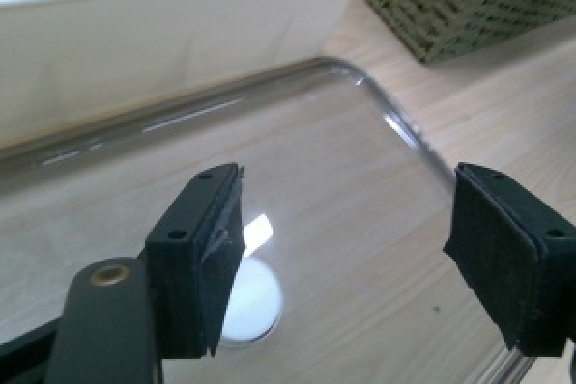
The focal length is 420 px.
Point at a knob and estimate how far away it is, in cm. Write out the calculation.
Pixel: (250, 300)
Edge pixels: (246, 343), (266, 262)
Size in the image = √((266 - 246)² + (343 - 262)²) = 83 px
True size ≈ 3.4 cm
Depth = focal length · true size / size in the image = 420 · 3.4 / 83 = 17.2 cm
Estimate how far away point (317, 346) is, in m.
0.177
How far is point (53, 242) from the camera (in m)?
0.164
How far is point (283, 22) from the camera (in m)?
0.215
